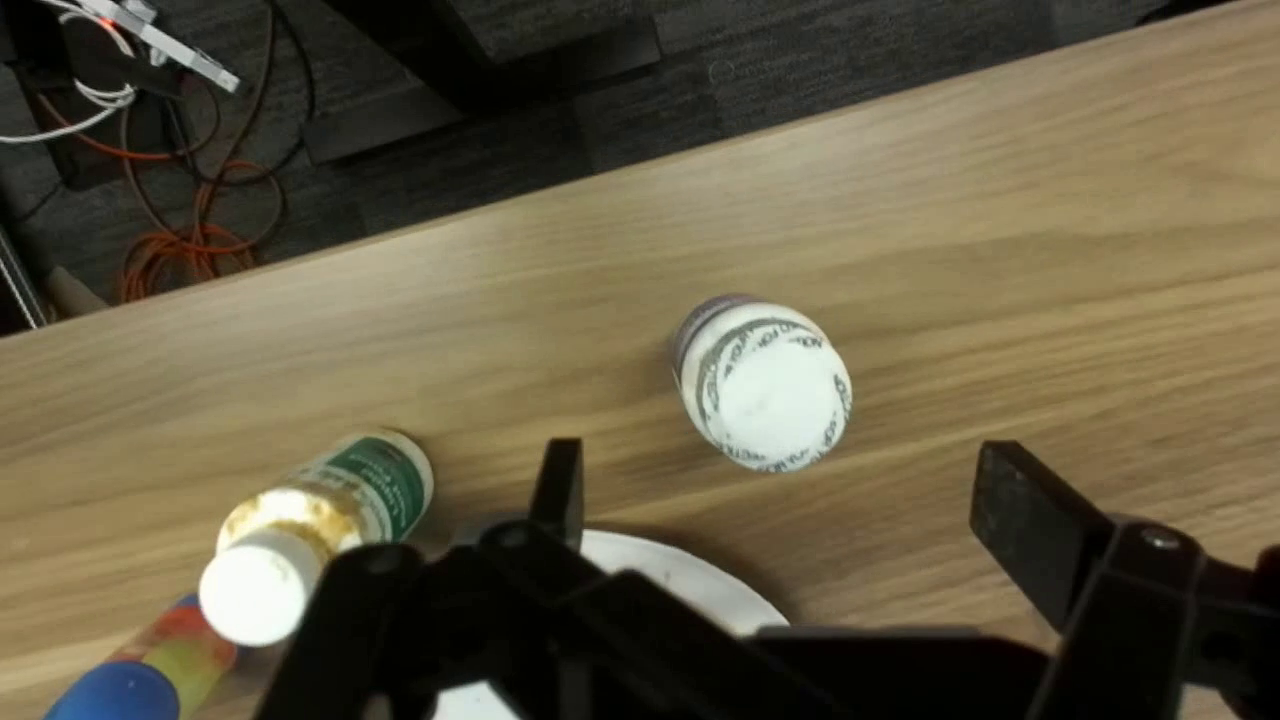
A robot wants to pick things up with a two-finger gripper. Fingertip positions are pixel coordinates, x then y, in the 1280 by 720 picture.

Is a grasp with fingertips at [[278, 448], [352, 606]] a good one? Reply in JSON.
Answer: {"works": true}

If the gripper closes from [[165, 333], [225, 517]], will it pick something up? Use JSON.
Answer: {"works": false, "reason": "finger_hits_object"}

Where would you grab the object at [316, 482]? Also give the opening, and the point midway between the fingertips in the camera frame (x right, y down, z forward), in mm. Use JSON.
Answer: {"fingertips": [[231, 463], [370, 593]], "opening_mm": 54, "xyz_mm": [-99, 48, 212]}

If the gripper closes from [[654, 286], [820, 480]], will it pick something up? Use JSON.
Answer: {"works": true}

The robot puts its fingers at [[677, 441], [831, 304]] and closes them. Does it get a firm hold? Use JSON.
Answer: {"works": true}

